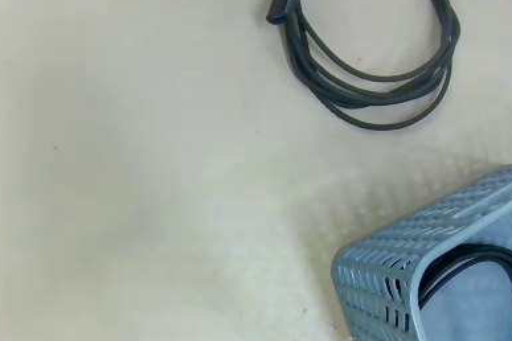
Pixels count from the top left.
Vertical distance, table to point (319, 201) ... 0.0 in
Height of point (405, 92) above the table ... 0.6 in
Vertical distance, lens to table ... 12.5 in
